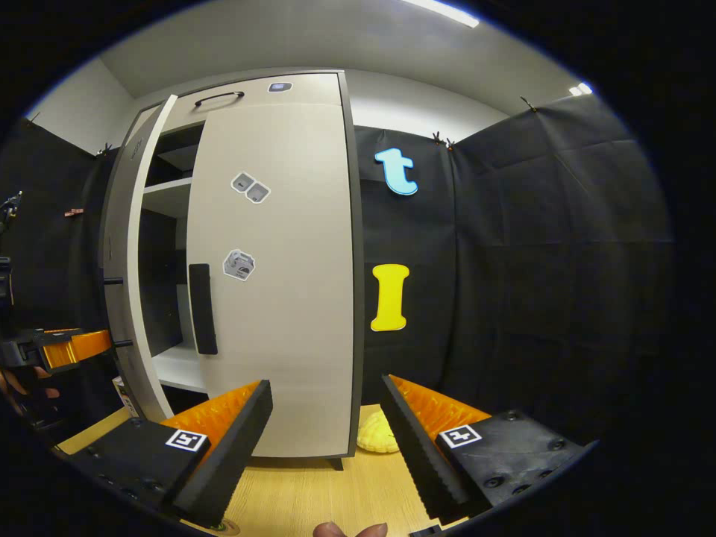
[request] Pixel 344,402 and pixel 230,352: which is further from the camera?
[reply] The farther one is pixel 344,402.
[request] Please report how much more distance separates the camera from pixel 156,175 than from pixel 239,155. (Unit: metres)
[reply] Looks like 0.105 m.
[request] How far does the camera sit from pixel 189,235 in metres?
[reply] It's about 0.282 m away.
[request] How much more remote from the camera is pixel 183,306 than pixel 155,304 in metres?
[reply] I'd say 0.140 m.
